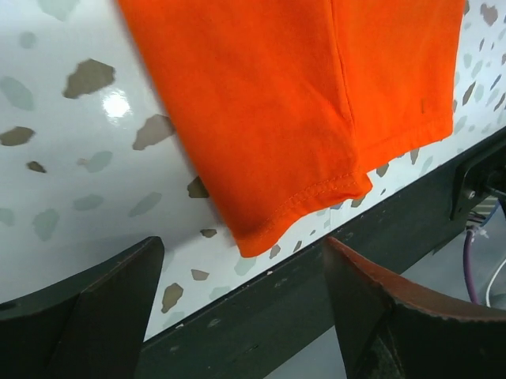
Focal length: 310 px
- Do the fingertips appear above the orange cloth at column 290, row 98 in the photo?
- no
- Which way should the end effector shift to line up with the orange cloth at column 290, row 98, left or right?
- right
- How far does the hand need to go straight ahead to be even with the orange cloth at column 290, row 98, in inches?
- 2.2 in
